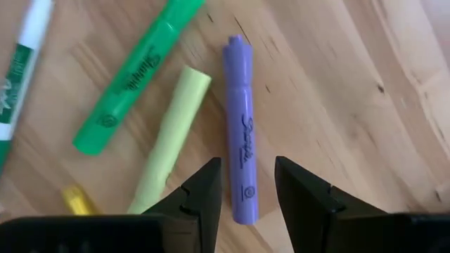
Verify: width of the purple marker at x=240, y=122 > 7 millimeters? Reply YES or NO.
YES.

Figure out the length of the purple marker at x=240, y=122. I need it in mm. Leave out the unit.
125

how far is the pale green marker at x=169, y=143 from the purple marker at x=240, y=122 in real life
I need it in mm. Leave out the unit.
47

